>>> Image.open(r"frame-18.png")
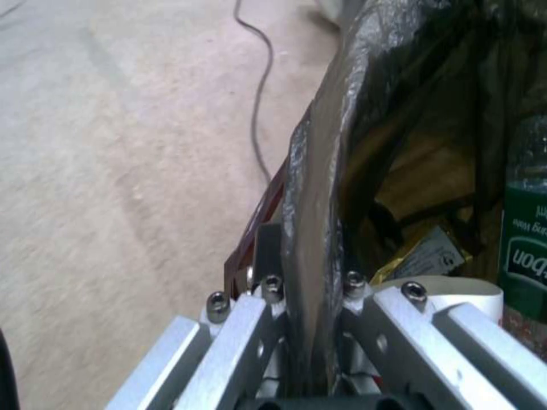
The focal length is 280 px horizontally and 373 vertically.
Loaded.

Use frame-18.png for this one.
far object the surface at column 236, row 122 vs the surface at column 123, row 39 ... the surface at column 123, row 39
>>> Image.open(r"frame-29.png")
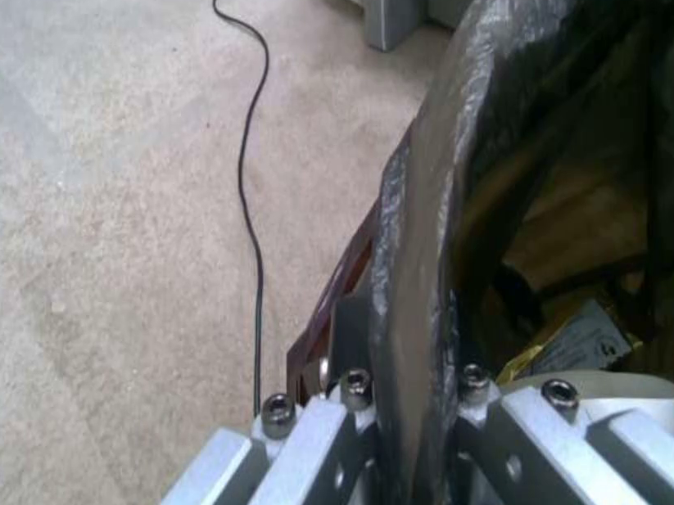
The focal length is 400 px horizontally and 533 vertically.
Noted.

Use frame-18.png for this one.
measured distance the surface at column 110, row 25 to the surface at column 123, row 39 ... 4.0 in
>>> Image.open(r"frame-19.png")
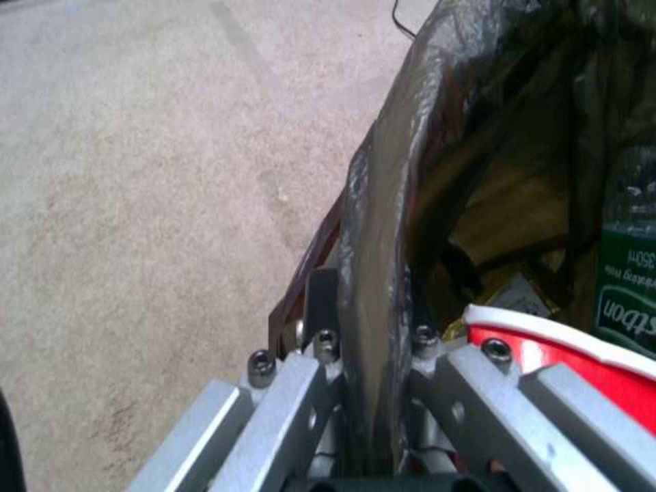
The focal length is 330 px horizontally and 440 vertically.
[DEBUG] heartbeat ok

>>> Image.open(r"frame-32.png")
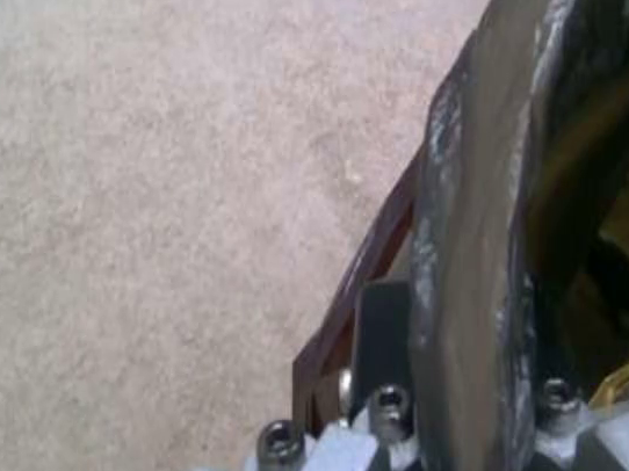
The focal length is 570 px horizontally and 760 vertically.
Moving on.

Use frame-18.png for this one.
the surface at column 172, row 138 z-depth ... 24.1 in
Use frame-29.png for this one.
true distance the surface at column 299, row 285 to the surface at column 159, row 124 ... 14.8 in
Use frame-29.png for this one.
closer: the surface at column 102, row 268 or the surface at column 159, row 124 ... the surface at column 102, row 268
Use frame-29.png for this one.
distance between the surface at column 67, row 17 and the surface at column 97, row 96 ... 12.2 in
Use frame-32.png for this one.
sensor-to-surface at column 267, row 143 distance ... 23.6 in
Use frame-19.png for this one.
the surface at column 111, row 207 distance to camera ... 20.7 in
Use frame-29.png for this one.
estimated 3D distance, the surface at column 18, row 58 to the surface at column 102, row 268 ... 21.6 in
